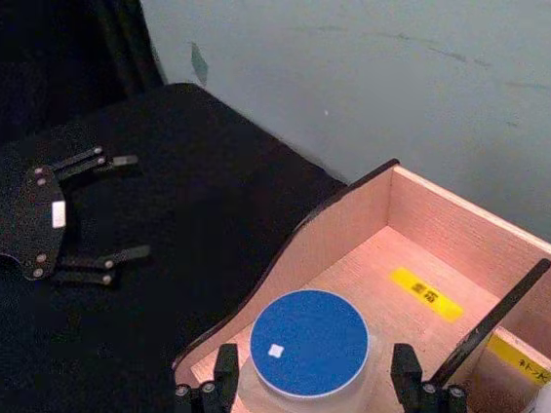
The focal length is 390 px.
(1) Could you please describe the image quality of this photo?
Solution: Somewhat grainy and soft
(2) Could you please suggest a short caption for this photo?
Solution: Robot gripper at a wooden box
(3) Estimate, in the real 3D scene, the distance from the yellow label near (426, 293) to the blue lid near (309, 343). (in centimeters) Round it. Reply in plain English.
Solution: The Euclidean distance from the yellow label near (426, 293) to the blue lid near (309, 343) measures 11 cm.
(4) Is the width of the blue lid near (309, 343) above 10 cm? Answer yes or no.
Solution: no
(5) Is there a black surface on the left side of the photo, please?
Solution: Yes, there is.
